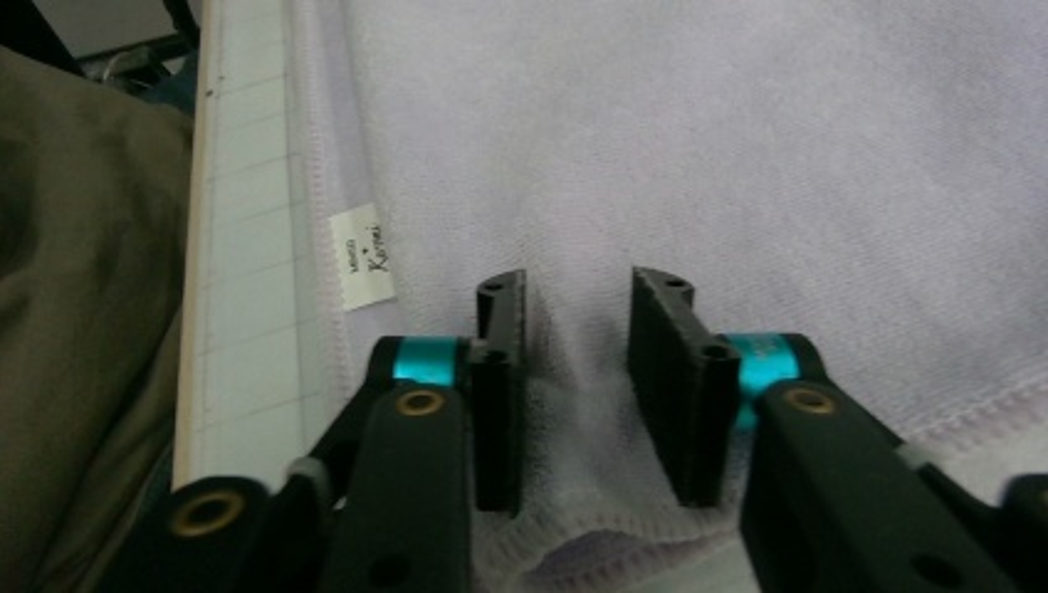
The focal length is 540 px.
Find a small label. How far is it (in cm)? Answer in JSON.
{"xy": [367, 258], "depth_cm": 12.9}
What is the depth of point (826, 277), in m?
0.114
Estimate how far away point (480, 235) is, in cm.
13.3
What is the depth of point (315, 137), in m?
0.160
